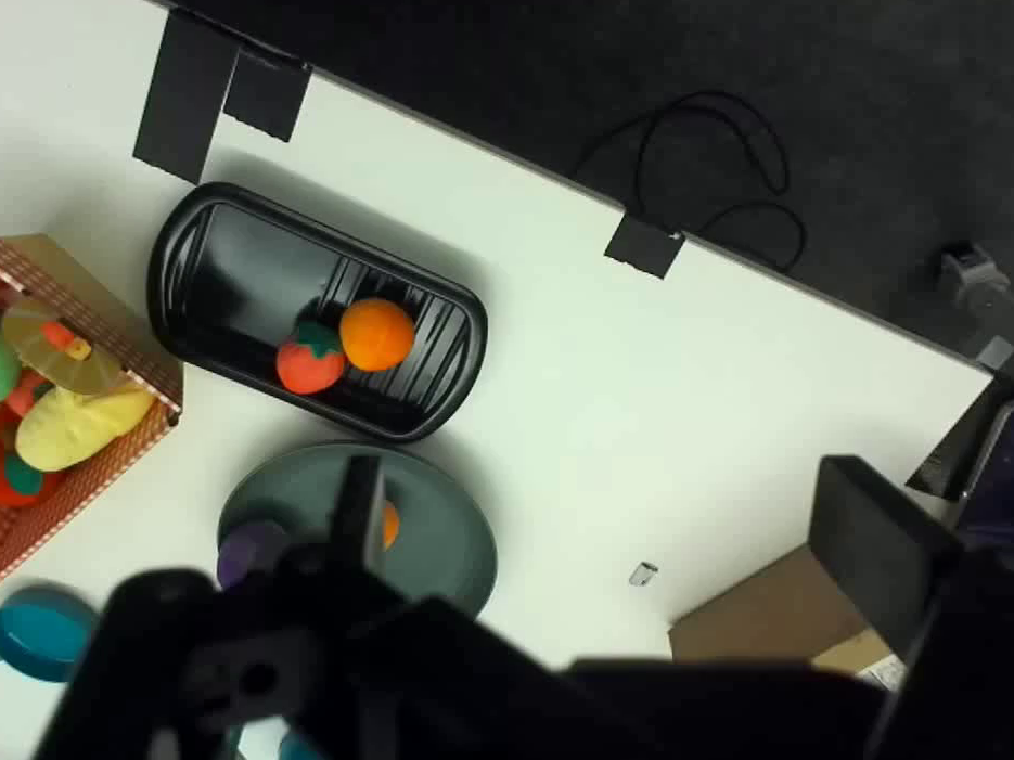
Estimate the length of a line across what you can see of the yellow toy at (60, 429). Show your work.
True size ≈ 10.6 cm
Opposite edges: (19, 457), (132, 382)
Size in pixels = √((132 - 19)² + (457 - 382)²) = 136 px
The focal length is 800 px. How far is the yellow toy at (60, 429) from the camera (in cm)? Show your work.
Depth = focal length × true size / size in pixels = 800 × 10.6 / 136 = 62.4 cm
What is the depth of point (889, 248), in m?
1.370
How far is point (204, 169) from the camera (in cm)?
57.7
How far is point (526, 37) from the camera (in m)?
1.246
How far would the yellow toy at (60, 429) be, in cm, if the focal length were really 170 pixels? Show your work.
Depth = focal length × true size / size in pixels = 170 × 10.6 / 136 = 13.2 cm
